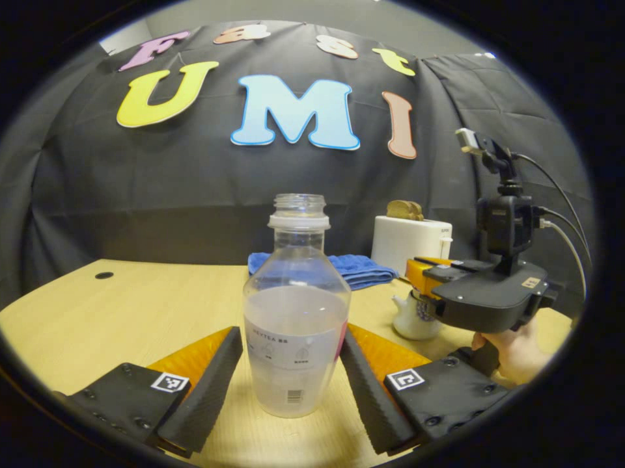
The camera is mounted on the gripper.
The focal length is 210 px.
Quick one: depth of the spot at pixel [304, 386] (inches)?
Looks like 3.9 in.
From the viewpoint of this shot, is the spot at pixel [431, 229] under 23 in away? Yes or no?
Yes.
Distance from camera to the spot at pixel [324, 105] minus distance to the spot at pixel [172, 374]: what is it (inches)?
Close to 18.3 in.
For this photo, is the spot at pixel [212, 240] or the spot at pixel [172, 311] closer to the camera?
The spot at pixel [172, 311] is nearer.
